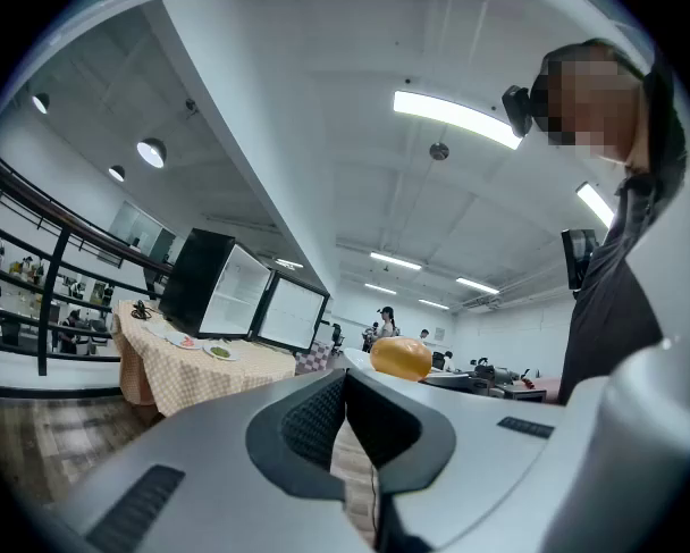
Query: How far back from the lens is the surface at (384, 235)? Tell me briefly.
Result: About 4.47 m.
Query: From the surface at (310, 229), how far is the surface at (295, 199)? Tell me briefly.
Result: approx 0.94 m
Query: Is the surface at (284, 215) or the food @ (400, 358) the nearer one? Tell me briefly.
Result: The food @ (400, 358).
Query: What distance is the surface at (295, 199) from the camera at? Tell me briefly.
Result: It's 2.46 m away.
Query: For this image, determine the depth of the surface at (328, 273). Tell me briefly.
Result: The camera is 5.52 m from the surface at (328, 273).
